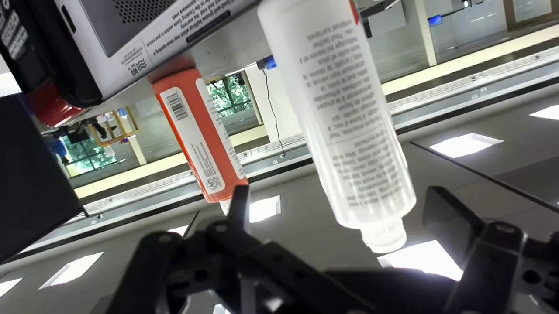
(1) what is distance of the white bottle near (345, 117) to the camera
I need it in feet. Reply in plain English.
Solution: I'd say 0.5 feet.
(2) Tell me the distance from the viewpoint to the orange bottle near (198, 135). I need it in feet. Reply in plain English.
Solution: I'd estimate 1.0 feet.
(3) What is the Euclidean distance between the orange bottle near (198, 135) and the point at (104, 206) in feet? Reply in plain English.
Solution: 14.9 feet or so.
